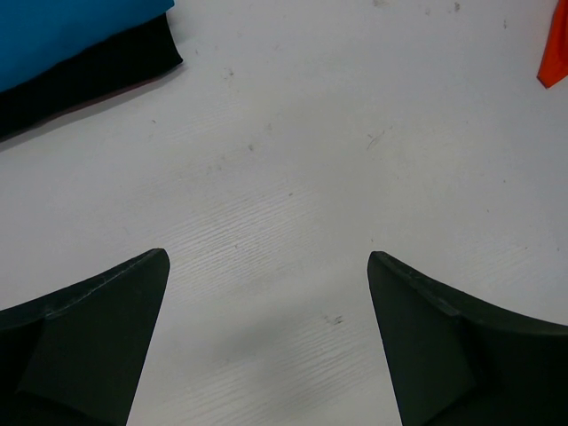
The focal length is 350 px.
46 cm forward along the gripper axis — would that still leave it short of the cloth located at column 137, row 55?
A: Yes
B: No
B
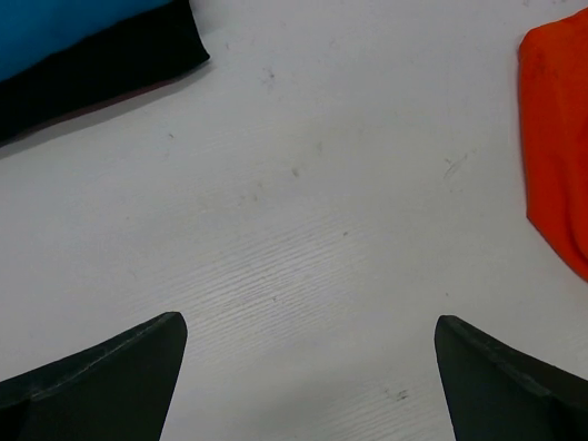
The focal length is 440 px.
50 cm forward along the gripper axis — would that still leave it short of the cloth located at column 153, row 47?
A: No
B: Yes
A
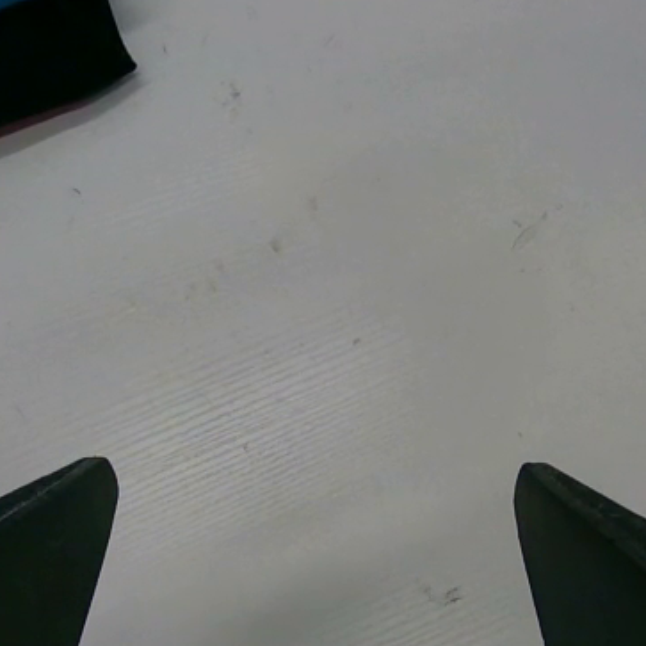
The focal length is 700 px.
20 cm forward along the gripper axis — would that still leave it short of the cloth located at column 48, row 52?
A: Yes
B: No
A
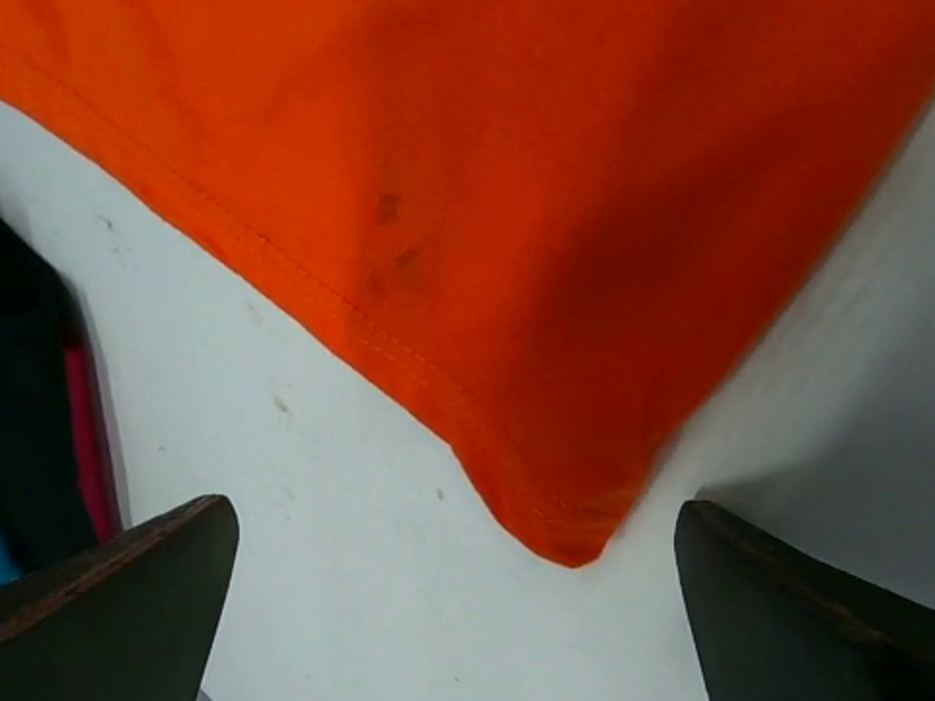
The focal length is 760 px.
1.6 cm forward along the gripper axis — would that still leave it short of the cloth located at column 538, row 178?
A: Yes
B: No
A
